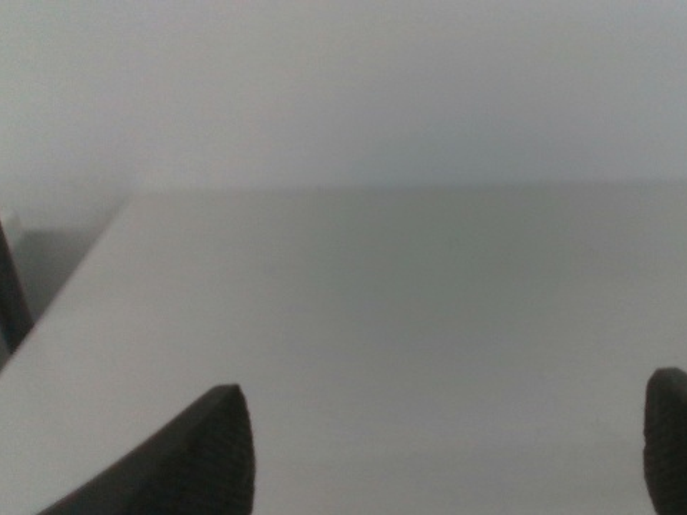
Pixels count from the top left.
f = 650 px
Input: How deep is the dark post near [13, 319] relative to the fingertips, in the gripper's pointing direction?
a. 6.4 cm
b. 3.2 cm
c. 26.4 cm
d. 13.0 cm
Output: c. 26.4 cm
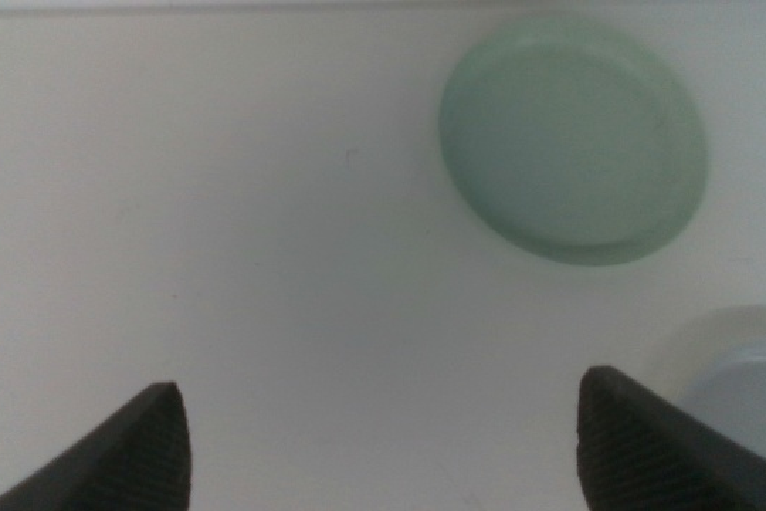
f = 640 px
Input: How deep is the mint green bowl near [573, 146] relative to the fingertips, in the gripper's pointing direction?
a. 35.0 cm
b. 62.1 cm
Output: a. 35.0 cm
